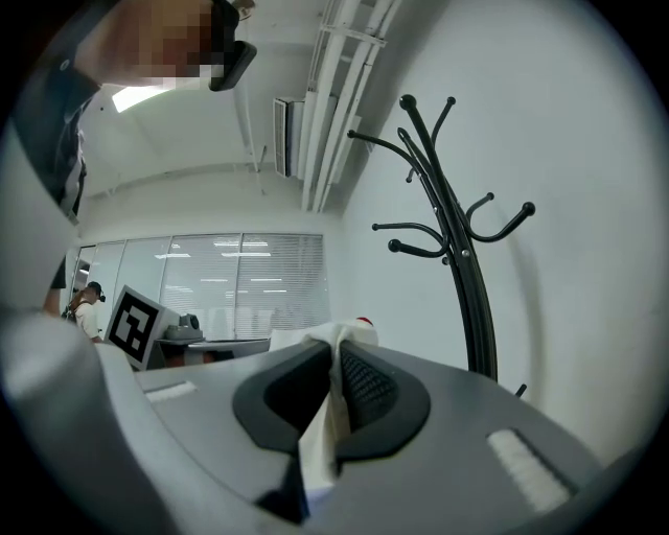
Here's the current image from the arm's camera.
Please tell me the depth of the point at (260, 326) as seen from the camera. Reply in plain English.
In this image, the depth of the point at (260, 326) is roughly 5.1 ft.
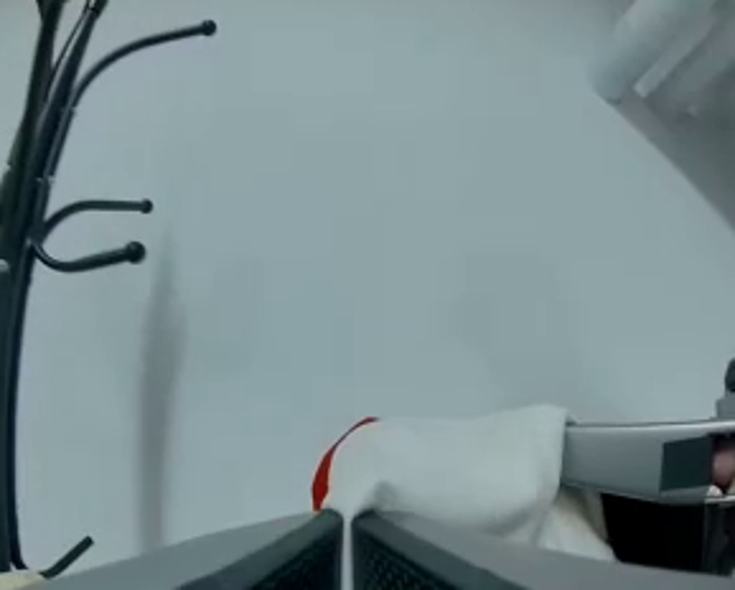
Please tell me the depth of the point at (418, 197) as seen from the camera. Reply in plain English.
In this image, the depth of the point at (418, 197) is roughly 2.5 ft.
